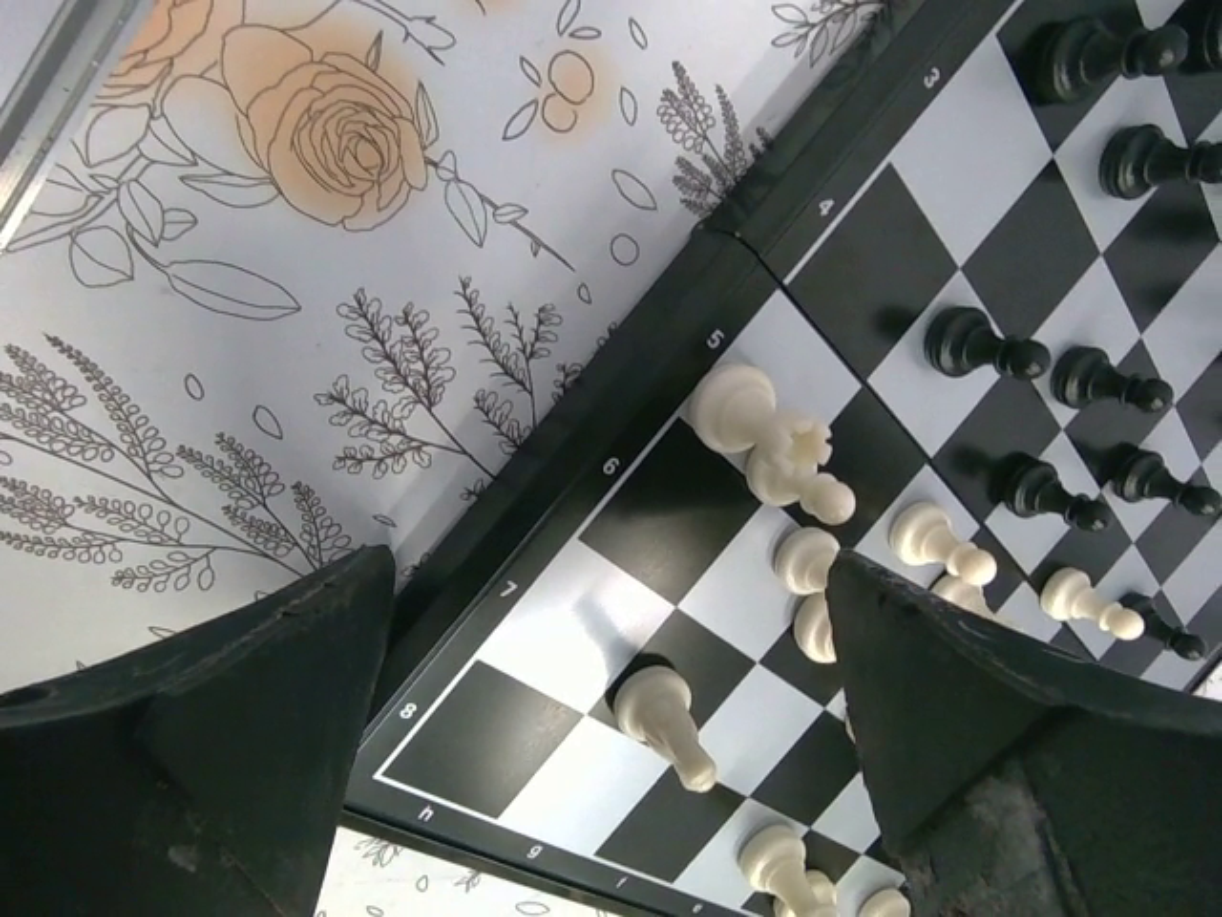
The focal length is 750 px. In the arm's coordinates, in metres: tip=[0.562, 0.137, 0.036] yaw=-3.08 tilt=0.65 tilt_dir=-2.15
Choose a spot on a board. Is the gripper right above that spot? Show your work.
Board: pixel (617, 549)
Going straight down, the gripper lands at: (599, 557)
Gap right in the image ≈ 0.004 m
Gap up in the image ≈ 0.001 m
Image right, in the arm's axes = (cos(yaw), sin(yaw)) = (cos(-3.08), sin(-3.08)) = (-0.998, -0.062)
Image up, in the arm's axes = (-sin(yaw), cos(yaw)) = (0.062, -0.998)
Move = gap right × image right + gap up × image up = 0.004 × (-0.998, -0.062) + 0.001 × (0.062, -0.998) = (-0.004, -0.001) m
New position = tip + move = (0.562, 0.137) + (-0.004, -0.001) = (0.558, 0.136) m
Distance to move = √((-0.004)² + (-0.001)²) = 0.004 m
Lined up (within 0.02 m)? 0.004 < 0.02, so yes
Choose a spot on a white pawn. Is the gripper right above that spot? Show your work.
White pawn: pixel (923, 539)
Going straight down, the gripper lands at: (599, 557)
Gap right in the image ≈ 0.082 m
Gap up in the image ≈ -0.008 m (as if seen from straight overhead; perspective puts the point's pixel above the landing spot)
Image right, in the arm's axes = (cos(yaw), sin(yaw)) = (cos(-3.08), sin(-3.08)) = (-0.998, -0.062)
Image up, in the arm's axes = (-sin(yaw), cos(yaw)) = (0.062, -0.998)
Move = gap right × image right + gap up × image up = 0.082 × (-0.998, -0.062) + (-0.008) × (0.062, -0.998) = (-0.082, 0.003) m
New position = tip + move = (0.562, 0.137) + (-0.082, 0.003) = (0.480, 0.140) m
Distance to move = √((-0.082)² + 0.003²) = 0.082 m
Lined up (within 0.02 m)? 0.082 ≥ 0.02, so no
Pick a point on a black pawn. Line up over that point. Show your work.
Black pawn: pixel (961, 342)
Going straight down, the gripper lands at: (599, 557)
Gap right in the image ≈ 0.082 m
Gap up in the image ≈ 0.039 m
Image right, in the arm's axes = (cos(yaw), sin(yaw)) = (cos(-3.08), sin(-3.08)) = (-0.998, -0.062)
Image up, in the arm's axes = (-sin(yaw), cos(yaw)) = (0.062, -0.998)
Move = gap right × image right + gap up × image up = 0.082 × (-0.998, -0.062) + 0.039 × (0.062, -0.998) = (-0.079, -0.044) m
New position = tip + move = (0.562, 0.137) + (-0.079, -0.044) = (0.483, 0.093) m
Distance to move = √((-0.079)² + (-0.044)²) = 0.090 m
Lined up already (within 0.02 m)? 0.090 ≥ 0.02, so no
